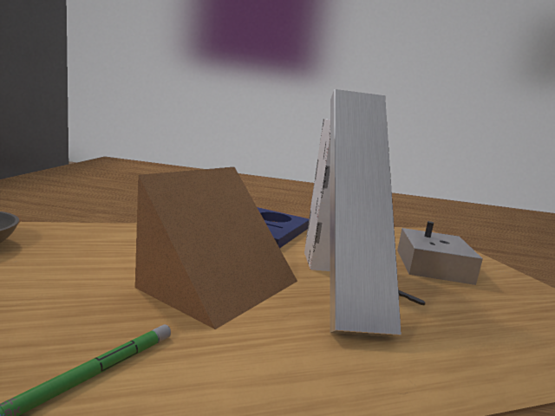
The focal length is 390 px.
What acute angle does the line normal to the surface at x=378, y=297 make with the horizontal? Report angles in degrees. roughly 38 deg
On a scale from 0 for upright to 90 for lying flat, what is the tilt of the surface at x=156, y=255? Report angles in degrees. roughly 0 deg
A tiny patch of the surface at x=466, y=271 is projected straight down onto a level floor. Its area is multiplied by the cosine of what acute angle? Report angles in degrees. roughly 90 deg
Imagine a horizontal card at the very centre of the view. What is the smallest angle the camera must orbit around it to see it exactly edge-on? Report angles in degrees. roughly 14 deg
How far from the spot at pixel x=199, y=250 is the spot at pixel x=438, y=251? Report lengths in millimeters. roughly 257 mm
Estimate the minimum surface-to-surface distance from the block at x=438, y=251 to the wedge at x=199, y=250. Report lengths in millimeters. roughly 134 mm
